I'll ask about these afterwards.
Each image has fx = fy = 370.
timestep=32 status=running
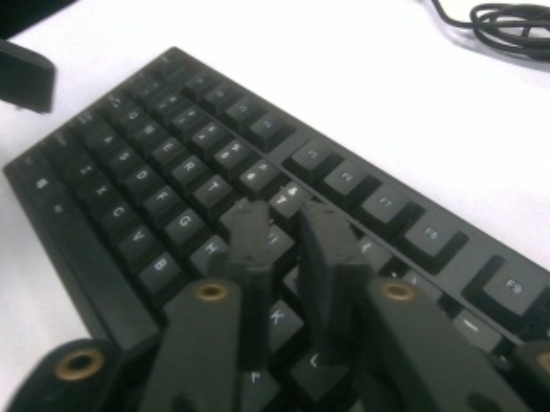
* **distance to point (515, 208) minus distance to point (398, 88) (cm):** -5
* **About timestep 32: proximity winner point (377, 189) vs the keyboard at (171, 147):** point (377, 189)
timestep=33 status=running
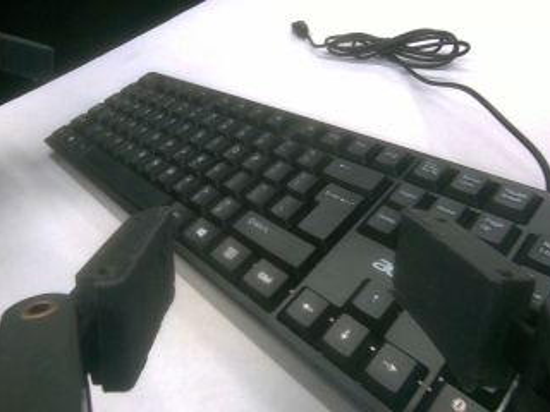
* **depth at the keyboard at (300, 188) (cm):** 20
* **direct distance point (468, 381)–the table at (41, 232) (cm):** 27
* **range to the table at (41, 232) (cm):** 25
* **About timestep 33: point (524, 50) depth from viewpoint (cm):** 30
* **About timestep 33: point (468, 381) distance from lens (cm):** 7
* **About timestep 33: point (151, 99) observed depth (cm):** 33
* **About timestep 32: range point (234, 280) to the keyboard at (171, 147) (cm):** 12
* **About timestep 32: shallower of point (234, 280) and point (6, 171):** point (234, 280)
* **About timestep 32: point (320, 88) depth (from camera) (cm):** 22
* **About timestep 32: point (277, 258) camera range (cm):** 13
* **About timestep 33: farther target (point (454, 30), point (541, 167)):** point (454, 30)
